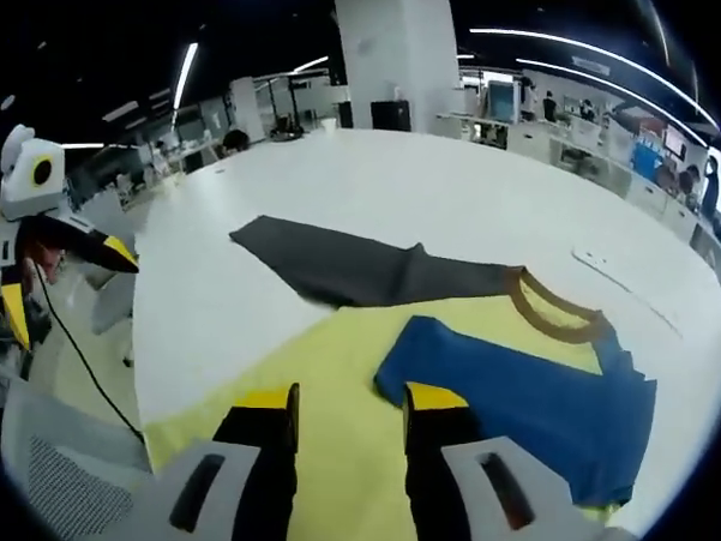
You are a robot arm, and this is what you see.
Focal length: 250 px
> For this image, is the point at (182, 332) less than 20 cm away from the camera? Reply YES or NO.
NO
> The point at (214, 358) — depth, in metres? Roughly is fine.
It's about 0.22 m away.
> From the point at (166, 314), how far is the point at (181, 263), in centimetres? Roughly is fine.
Just about 14 cm.
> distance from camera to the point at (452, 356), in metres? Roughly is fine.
Somewhere near 0.20 m.
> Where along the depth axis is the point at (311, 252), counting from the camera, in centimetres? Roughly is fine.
About 35 cm from the camera.
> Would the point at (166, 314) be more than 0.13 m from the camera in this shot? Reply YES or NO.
YES
